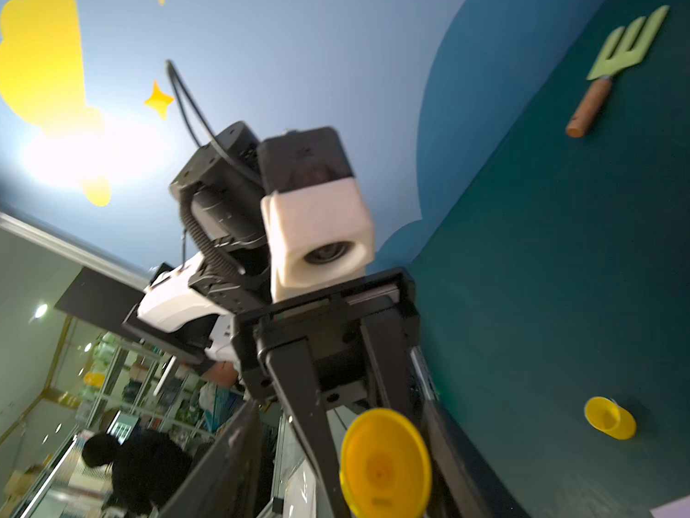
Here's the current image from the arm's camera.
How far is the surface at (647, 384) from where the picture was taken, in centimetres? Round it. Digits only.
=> 29
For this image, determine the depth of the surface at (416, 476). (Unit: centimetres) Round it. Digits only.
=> 8
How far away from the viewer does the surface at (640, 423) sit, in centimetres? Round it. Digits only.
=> 28
